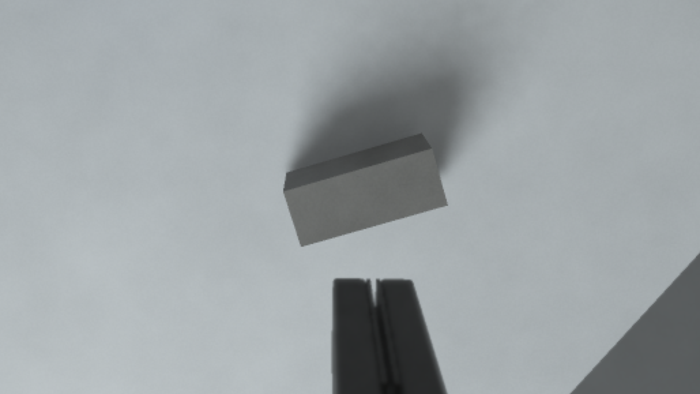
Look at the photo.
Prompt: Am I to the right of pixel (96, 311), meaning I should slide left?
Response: Yes.

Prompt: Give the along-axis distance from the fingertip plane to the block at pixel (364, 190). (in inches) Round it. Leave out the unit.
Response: 4

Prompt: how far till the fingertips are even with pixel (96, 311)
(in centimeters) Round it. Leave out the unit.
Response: 13

